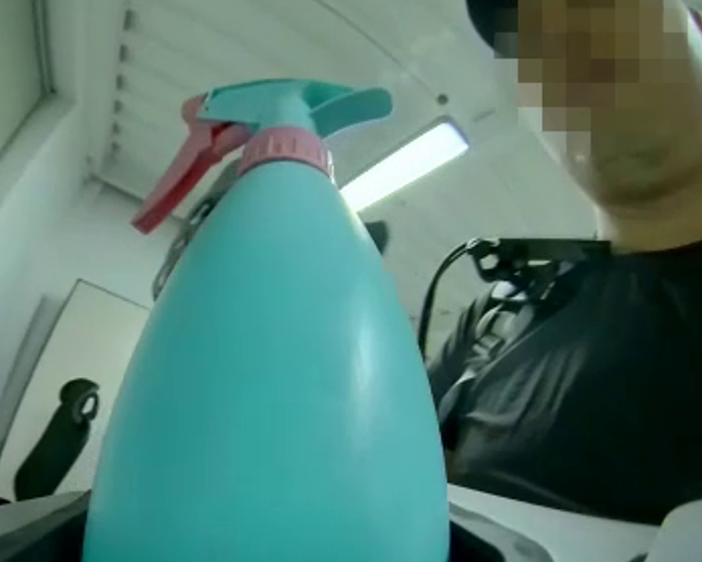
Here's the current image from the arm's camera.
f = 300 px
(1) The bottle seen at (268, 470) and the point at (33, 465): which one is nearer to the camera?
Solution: the bottle seen at (268, 470)
